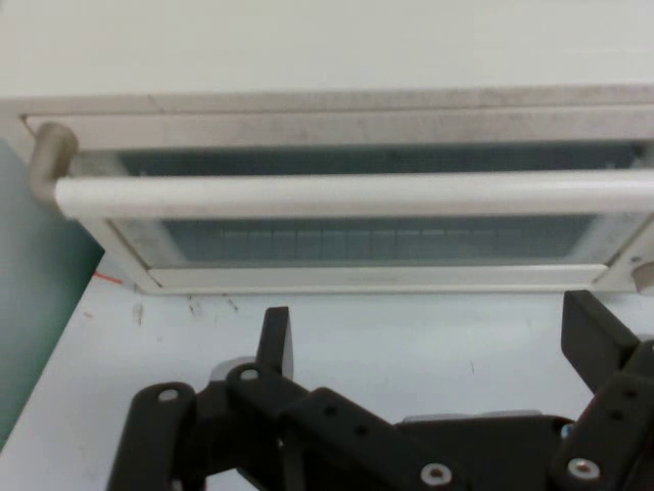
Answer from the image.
> The surface at (187,185) or the surface at (586,227): which one is farther away from the camera? Reply in plain English.
Measured from the camera, the farther of the surface at (187,185) and the surface at (586,227) is the surface at (586,227).
> Of the surface at (552,307) and the surface at (474,134), which is a longer way from the camera? Reply in plain English.
Out of the surface at (552,307) and the surface at (474,134), the one further from the camera is the surface at (552,307).
> In terms of distance from the camera, by what margin does the surface at (521,301) exceed the surface at (342,209)? Reply in plain English.
The camera's distance to the surface at (521,301) is greater than its distance to the surface at (342,209) by 22.2 centimetres.
> What's the distance to the surface at (250,184) from the camera position? Reply in plain English.
In camera coordinates, the surface at (250,184) has a depth of 35.7 centimetres.
> Between the surface at (342,209) and the surface at (250,184), what's the distance? Reply in plain English.
Measured in 3D, the distance from the surface at (342,209) to the surface at (250,184) is 5.5 centimetres.
